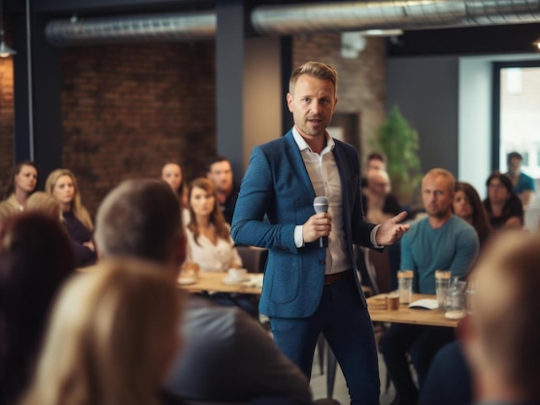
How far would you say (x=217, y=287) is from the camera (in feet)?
19.7

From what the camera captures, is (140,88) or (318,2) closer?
(318,2)

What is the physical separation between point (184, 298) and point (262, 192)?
2.04 metres

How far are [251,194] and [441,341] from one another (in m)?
2.29

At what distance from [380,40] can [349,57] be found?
970mm

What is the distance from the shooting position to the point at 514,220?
7884mm

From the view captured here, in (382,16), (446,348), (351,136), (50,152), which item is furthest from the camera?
(351,136)

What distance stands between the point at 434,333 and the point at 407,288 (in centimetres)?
51

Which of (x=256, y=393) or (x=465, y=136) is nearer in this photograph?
(x=256, y=393)

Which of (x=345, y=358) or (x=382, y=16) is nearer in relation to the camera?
(x=345, y=358)

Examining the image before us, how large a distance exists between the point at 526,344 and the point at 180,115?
1091 centimetres

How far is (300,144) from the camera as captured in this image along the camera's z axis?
3.68 metres

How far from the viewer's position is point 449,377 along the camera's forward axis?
85.9 inches

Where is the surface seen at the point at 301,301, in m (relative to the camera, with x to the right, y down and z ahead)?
(0.12, 0.38, 3.57)

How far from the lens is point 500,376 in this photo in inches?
57.0

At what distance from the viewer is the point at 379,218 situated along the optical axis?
1033 cm

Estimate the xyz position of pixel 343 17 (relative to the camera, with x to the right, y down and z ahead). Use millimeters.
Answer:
(613, -1544, 7871)

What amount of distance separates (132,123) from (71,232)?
4.24 meters

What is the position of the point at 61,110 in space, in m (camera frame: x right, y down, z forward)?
(-2.31, -1.02, 10.39)

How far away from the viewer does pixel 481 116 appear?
1370cm

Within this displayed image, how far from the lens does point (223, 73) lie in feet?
28.6

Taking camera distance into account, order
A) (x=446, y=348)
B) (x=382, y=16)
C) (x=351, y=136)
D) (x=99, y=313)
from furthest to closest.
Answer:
(x=351, y=136), (x=382, y=16), (x=446, y=348), (x=99, y=313)

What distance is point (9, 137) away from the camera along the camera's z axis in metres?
9.94
